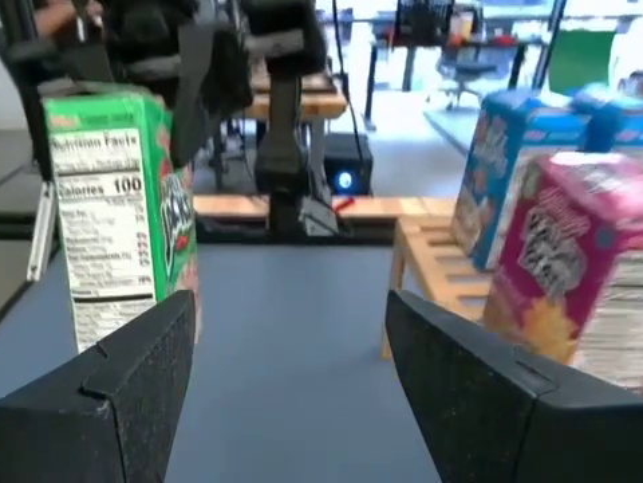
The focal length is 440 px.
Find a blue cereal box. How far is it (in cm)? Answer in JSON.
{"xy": [528, 125], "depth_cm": 27.7}
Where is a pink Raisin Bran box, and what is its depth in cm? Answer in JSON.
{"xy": [588, 301], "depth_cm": 17.1}
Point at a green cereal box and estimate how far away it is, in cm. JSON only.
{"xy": [123, 193], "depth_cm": 17.2}
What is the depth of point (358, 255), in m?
0.68
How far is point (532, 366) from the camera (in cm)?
6.8
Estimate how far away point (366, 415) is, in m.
0.43
